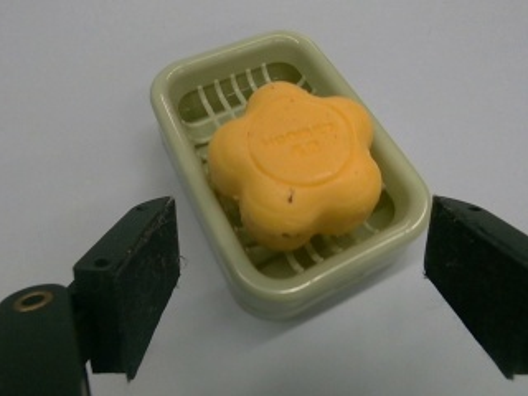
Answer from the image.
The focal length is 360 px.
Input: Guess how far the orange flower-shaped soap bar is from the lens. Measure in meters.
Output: 0.128 m
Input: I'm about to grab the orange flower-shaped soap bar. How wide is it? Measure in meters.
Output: 0.064 m
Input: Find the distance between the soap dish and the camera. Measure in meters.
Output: 0.123 m
